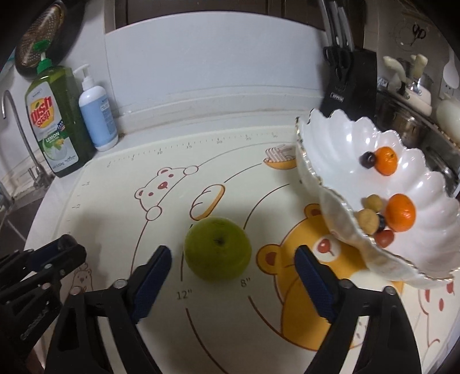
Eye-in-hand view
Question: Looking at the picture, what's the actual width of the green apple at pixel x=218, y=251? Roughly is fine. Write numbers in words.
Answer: Forty-five millimetres.

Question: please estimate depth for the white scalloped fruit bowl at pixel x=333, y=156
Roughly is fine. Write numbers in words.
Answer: Two hundred twenty-eight millimetres.

